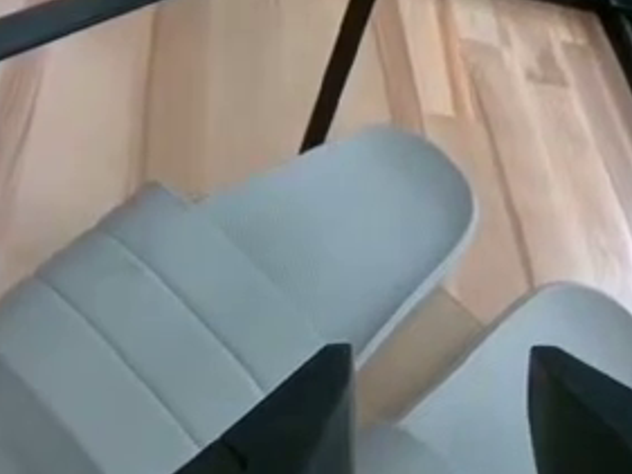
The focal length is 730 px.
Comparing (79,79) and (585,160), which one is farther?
(585,160)

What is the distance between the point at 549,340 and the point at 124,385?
0.163 m

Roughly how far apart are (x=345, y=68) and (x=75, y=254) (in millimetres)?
135

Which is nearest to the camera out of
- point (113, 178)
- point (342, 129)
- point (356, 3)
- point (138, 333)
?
point (138, 333)

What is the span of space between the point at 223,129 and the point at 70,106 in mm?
79

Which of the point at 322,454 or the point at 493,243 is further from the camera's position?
the point at 493,243

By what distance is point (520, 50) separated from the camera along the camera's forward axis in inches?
21.12

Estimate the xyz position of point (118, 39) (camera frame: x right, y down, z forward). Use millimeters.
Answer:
(-113, -114, 437)

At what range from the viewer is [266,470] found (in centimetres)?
6.9

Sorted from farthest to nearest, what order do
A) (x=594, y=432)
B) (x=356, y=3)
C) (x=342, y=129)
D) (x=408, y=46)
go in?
(x=408, y=46) > (x=342, y=129) > (x=356, y=3) > (x=594, y=432)

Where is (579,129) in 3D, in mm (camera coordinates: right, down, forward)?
(185, -76, 498)

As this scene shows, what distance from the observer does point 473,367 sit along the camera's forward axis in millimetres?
249

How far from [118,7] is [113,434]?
114mm

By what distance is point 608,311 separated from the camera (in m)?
0.301

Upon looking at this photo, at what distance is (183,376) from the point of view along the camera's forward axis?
218mm

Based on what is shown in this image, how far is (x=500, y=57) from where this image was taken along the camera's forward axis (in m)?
0.524

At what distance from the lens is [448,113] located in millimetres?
470

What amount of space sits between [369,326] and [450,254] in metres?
0.051

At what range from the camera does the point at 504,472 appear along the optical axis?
0.224m

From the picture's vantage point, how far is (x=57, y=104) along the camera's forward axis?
1.302 feet

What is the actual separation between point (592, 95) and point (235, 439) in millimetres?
514

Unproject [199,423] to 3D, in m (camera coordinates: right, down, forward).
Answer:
(-0.033, 0.054, 0.213)

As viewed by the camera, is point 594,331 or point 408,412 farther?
point 594,331
